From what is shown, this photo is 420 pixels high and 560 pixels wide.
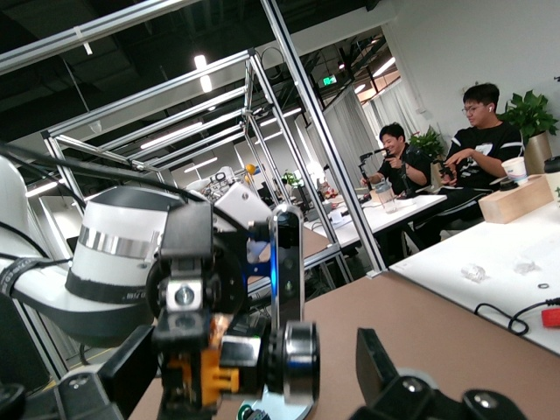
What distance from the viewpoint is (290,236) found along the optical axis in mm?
242

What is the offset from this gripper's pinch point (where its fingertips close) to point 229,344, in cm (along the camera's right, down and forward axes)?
(-1.4, 0.3, -0.5)

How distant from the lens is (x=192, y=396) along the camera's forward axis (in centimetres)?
14.9

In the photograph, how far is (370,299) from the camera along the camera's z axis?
1070 millimetres

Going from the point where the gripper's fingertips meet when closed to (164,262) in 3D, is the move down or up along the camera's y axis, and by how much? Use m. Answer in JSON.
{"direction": "up", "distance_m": 0.033}

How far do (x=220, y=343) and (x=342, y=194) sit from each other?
3.685ft

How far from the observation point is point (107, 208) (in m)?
0.300

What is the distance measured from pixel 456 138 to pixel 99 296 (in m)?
2.795

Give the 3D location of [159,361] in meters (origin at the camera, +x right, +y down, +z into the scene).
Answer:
(-0.055, 0.067, 0.150)

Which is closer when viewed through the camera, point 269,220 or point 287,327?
point 287,327

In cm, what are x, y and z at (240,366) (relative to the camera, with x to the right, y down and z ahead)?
(-1.9, 7.1, 15.4)

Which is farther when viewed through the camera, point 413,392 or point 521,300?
point 521,300

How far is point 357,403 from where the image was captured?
657 millimetres

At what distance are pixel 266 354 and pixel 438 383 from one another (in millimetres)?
598

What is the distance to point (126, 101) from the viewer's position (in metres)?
1.761

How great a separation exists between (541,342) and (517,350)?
4.3cm

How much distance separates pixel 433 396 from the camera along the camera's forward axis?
0.327ft

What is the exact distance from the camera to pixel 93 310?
0.975 feet

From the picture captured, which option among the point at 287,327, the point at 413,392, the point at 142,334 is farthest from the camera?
the point at 287,327

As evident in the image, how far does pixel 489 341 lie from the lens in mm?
667

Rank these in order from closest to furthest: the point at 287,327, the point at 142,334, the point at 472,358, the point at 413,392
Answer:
1. the point at 413,392
2. the point at 142,334
3. the point at 287,327
4. the point at 472,358

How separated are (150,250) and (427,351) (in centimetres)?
65.5

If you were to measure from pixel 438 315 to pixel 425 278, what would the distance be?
23.7 cm

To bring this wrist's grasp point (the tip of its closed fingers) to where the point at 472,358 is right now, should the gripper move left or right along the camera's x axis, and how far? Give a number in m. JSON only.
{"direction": "right", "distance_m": 0.376}

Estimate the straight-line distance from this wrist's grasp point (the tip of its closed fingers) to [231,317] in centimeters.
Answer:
2.0

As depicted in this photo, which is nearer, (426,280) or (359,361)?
(359,361)

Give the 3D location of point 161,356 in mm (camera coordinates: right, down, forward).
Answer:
(-54, 64, 149)
